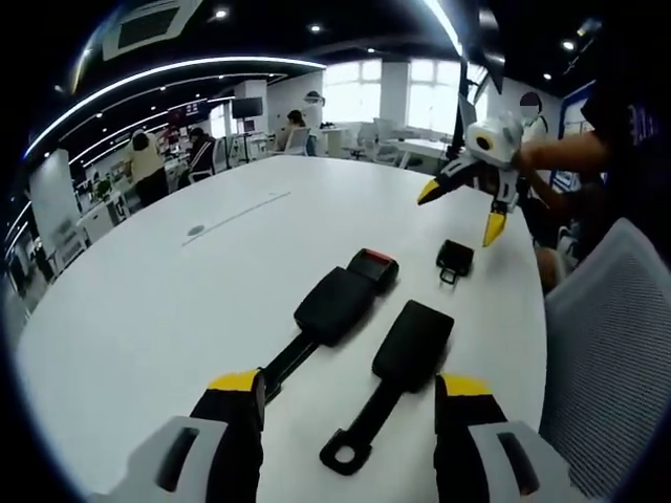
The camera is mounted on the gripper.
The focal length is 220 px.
**Question:** Which is the more distant of point (198, 315) and point (286, 435)?
**Answer:** Point (198, 315)

**Question:** From the camera, how far is point (252, 240)?
**Answer:** Approximately 35.1 cm

**Question:** Ranking point (384, 106) and point (394, 425) by distance from the camera, which comes out farther?
**Answer:** Point (384, 106)

**Question:** Is point (385, 121) in front of point (175, 221), as seen from the camera? Write 1 for yes and 0 for no.
**Answer:** 0

**Question:** Any idea how far point (175, 221) is from point (384, 106)?
**Answer:** Approximately 432.5 cm

